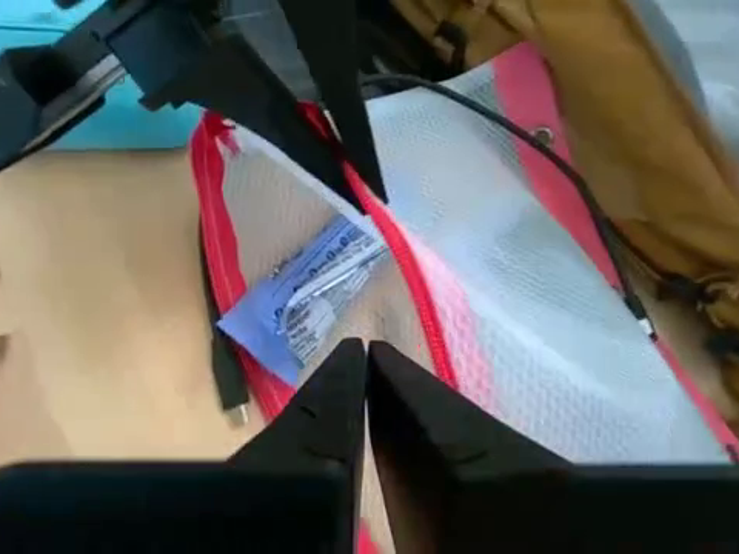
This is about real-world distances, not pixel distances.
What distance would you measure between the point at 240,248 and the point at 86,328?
0.072 m

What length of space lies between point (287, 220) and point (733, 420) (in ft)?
0.930

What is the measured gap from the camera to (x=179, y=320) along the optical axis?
202 millimetres

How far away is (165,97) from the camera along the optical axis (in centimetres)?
13.0

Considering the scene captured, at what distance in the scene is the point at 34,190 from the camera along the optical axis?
194mm

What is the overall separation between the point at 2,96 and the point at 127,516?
0.135m

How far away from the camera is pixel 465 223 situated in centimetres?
26.1

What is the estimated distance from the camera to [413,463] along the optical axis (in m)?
0.072

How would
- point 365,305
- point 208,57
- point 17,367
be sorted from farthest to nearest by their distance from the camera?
point 365,305
point 17,367
point 208,57

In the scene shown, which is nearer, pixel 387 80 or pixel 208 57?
pixel 208 57

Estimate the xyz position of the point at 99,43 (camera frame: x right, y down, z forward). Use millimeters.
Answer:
(-79, -68, 137)

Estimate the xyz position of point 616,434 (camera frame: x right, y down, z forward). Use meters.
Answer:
(0.100, 0.065, 0.215)

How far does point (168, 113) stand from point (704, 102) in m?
0.255

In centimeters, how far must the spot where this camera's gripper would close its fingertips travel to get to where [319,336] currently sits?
11.6

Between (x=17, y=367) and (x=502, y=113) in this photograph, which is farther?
(x=502, y=113)

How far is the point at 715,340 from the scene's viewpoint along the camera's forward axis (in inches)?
12.45

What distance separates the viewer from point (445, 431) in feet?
0.221

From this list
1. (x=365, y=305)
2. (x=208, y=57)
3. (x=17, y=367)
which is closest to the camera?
(x=208, y=57)

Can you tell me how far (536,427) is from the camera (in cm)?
21.0

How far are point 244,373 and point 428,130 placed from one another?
16.5 centimetres

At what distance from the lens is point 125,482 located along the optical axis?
1.28 inches

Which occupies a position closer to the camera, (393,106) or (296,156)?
(296,156)

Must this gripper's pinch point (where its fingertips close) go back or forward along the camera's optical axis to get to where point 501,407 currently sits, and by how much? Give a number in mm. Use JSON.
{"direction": "forward", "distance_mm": 99}

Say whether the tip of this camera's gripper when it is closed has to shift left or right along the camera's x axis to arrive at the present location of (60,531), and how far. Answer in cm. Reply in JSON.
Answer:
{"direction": "left", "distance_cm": 2.1}

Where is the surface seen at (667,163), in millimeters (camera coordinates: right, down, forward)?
(154, -59, 276)

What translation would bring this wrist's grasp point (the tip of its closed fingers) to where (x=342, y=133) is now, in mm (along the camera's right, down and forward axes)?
(-8, -62, 43)

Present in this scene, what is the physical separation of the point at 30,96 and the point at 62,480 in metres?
0.130
